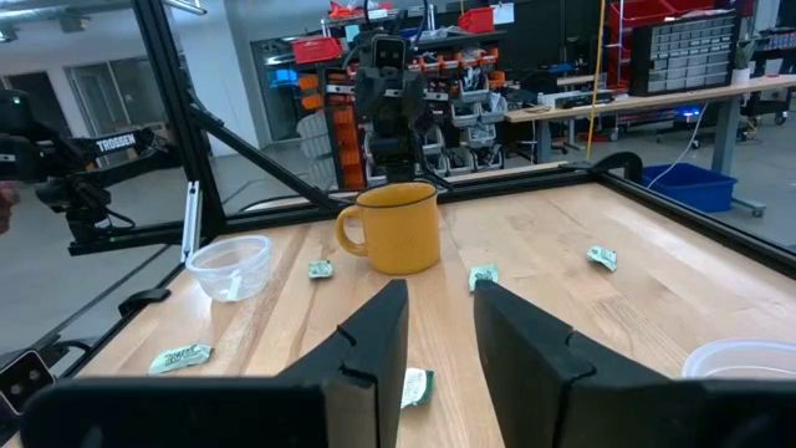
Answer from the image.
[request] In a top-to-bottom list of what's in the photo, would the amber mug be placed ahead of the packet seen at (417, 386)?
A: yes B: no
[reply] A
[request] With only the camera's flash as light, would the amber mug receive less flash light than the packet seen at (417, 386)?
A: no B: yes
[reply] B
